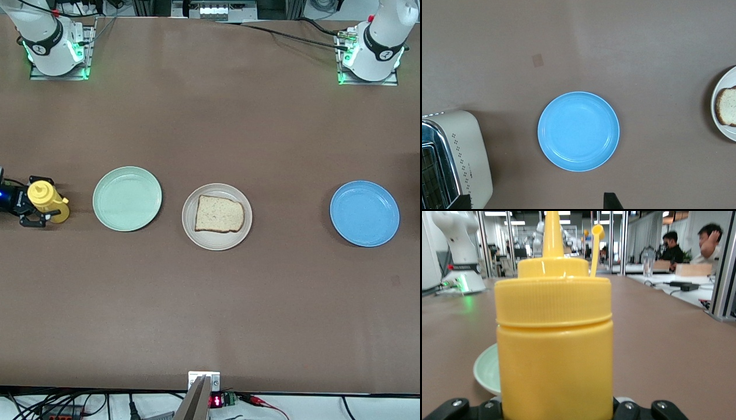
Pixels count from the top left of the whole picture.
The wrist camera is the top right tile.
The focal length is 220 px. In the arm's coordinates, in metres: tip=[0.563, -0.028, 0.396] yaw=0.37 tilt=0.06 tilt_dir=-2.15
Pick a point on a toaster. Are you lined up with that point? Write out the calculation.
Toaster: pixel (477, 157)
Going straight down, the gripper lands at: (556, 119)
Error right in the picture ≈ -0.179 m
Error up in the picture ≈ -0.074 m
Picture right, in the arm's axes = (cos(yaw), sin(yaw)) = (cos(0.37), sin(0.37)) = (0.932, 0.362)
Picture up, in the arm's axes = (-sin(yaw), cos(yaw)) = (-0.362, 0.932)
Move = error right × picture right + error up × picture up = -0.179 × (0.932, 0.362) + (-0.074) × (-0.362, 0.932) = (-0.140, -0.134) m
Target = tip + move = (0.563, -0.028) + (-0.140, -0.134) = (0.423, -0.162) m
Distance to move = √((-0.140)² + (-0.134)²) = 0.194 m
Lined up (within 0.02 m)? 0.194 ≥ 0.02, so no
